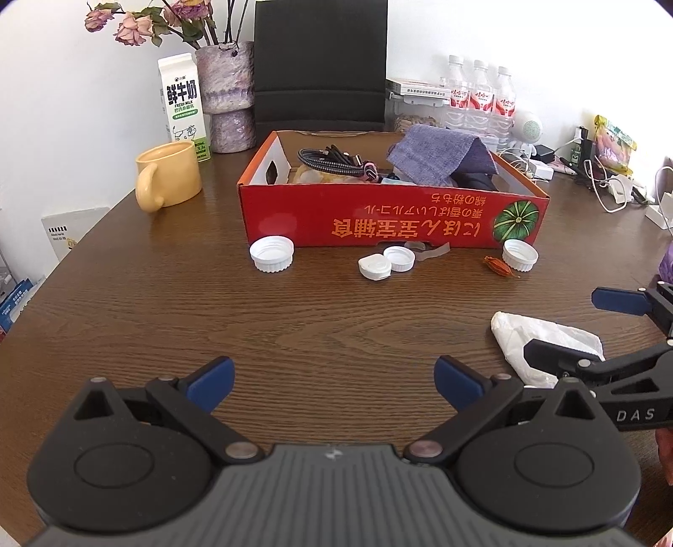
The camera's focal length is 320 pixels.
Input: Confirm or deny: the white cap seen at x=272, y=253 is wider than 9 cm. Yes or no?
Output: no
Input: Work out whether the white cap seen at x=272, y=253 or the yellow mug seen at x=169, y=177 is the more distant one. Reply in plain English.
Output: Of the white cap seen at x=272, y=253 and the yellow mug seen at x=169, y=177, the one sitting further away is the yellow mug.
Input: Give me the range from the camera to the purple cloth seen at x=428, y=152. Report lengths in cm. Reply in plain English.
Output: The camera sees the purple cloth seen at x=428, y=152 at a depth of 32.4 cm.
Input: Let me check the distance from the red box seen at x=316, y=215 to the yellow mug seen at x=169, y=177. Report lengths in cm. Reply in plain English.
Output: Measured point to point, the red box seen at x=316, y=215 and the yellow mug seen at x=169, y=177 are 24.6 cm apart.
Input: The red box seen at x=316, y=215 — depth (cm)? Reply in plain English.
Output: The range from the camera to the red box seen at x=316, y=215 is 29.1 cm.
